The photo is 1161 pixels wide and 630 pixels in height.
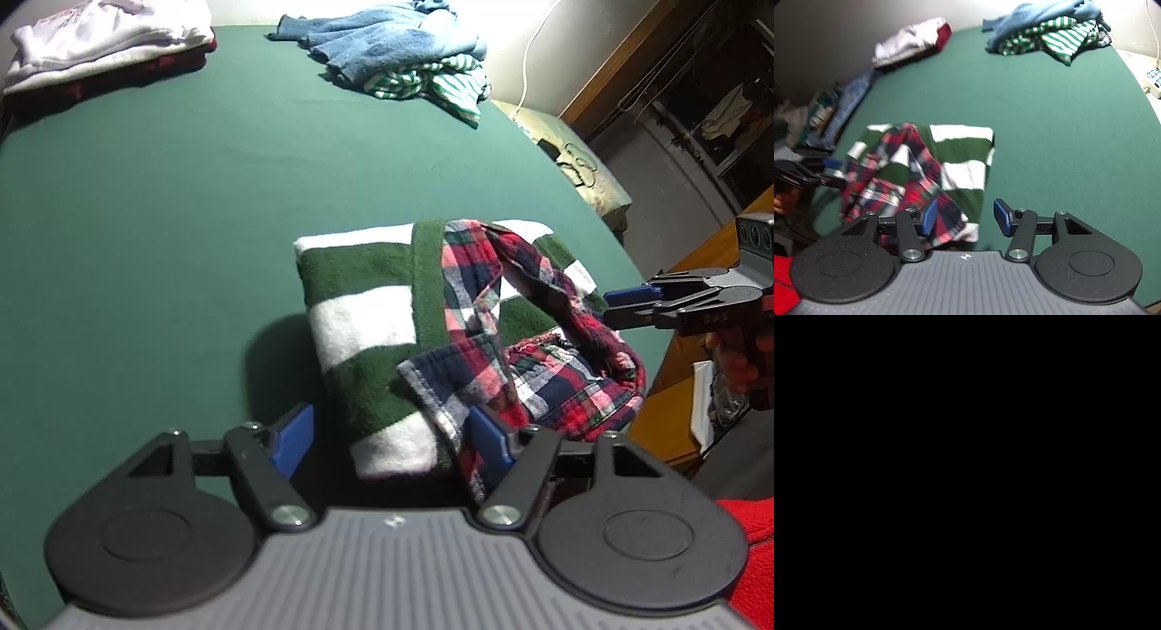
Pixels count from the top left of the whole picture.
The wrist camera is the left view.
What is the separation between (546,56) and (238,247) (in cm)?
119.8

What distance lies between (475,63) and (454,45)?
2.22 inches

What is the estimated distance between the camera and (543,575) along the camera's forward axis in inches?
1.71

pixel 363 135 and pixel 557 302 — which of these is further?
pixel 363 135

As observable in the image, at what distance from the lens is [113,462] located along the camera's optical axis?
0.439ft

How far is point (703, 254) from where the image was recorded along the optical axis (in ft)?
3.494

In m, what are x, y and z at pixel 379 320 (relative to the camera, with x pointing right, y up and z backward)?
(-0.009, 0.001, -0.166)

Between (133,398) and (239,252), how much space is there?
0.392 feet

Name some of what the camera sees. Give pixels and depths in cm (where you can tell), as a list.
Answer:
- green table [169, 204]: 21.7 cm
- red sleeve [754, 557]

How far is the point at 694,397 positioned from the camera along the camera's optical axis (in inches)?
36.43

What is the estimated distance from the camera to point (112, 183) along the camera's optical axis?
201 millimetres

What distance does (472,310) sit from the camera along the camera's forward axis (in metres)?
0.184

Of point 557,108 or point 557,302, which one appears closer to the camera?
point 557,302

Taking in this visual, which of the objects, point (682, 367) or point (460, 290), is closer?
point (460, 290)

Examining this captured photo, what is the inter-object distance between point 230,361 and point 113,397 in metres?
0.076

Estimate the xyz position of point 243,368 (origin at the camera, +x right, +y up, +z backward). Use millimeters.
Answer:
(-88, -26, -191)

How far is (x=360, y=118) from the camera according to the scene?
0.364 m

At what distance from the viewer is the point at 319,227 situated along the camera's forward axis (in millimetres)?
262
